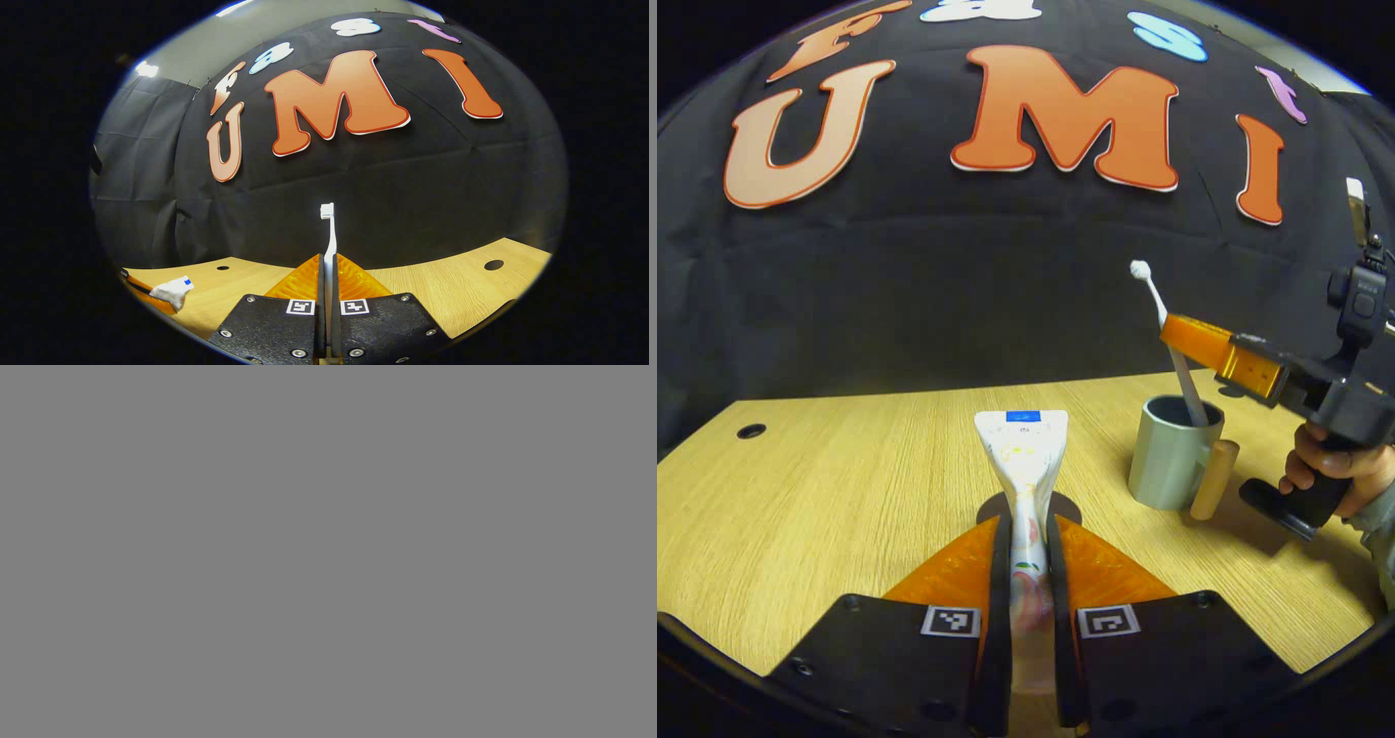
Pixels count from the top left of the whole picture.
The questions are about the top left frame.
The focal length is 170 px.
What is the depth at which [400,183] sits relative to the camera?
1.053ft

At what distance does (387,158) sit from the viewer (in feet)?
1.059

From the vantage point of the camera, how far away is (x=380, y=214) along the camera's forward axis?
13.60 inches

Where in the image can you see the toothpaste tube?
[172, 292]

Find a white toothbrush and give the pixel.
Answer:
(332, 239)

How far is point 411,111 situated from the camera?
0.283m

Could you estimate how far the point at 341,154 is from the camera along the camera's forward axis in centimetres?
36.0

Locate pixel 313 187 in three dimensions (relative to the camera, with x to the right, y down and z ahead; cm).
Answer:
(-3.1, 0.1, 39.8)

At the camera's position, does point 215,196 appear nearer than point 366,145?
No

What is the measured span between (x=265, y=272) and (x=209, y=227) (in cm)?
40.4

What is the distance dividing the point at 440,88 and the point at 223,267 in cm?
89.9

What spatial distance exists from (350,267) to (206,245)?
0.778 meters

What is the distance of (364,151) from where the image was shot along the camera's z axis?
33.9cm

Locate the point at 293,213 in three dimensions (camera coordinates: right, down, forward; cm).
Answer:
(-8.7, 8.1, 43.1)

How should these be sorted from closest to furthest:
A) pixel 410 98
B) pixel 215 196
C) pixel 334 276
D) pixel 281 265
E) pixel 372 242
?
pixel 334 276
pixel 410 98
pixel 372 242
pixel 281 265
pixel 215 196

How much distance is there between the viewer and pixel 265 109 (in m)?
0.422

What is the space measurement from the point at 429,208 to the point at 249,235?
55.6 cm

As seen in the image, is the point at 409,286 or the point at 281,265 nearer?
the point at 409,286

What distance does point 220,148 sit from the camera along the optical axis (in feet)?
1.751
